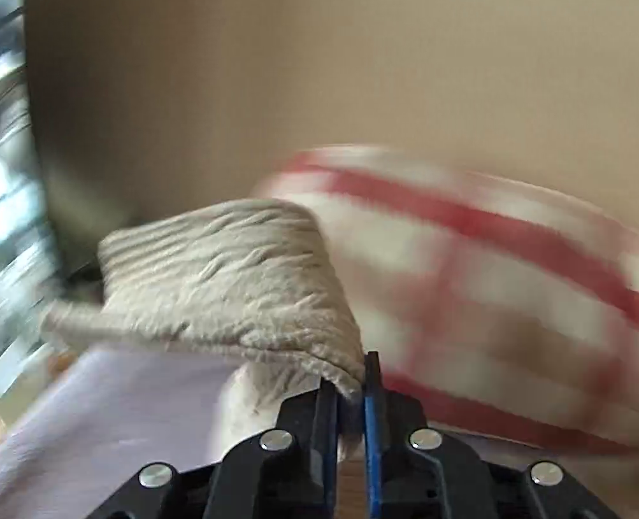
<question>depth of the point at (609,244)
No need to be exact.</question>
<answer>9 inches</answer>
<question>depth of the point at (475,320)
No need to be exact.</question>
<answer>9 inches</answer>
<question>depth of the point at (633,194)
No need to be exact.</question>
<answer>11 inches</answer>
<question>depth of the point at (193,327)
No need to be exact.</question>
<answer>4 inches</answer>
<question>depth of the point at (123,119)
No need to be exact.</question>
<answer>21 inches</answer>
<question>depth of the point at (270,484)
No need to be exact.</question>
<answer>3 inches</answer>
